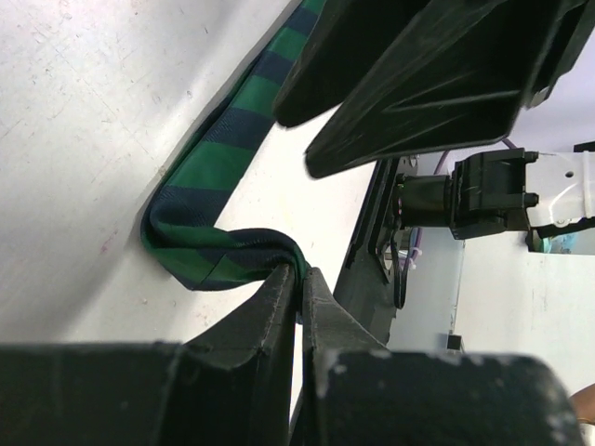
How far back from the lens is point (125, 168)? Point (125, 168) sits about 17.1 centimetres away.
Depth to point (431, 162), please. About 57.9 centimetres.
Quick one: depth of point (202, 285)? 18.3 centimetres from the camera.
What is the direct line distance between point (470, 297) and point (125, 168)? Approximately 241.7 centimetres.
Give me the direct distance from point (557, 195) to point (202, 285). My estimate is 33.8 centimetres.
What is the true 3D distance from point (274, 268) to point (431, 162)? It's about 49.8 centimetres.
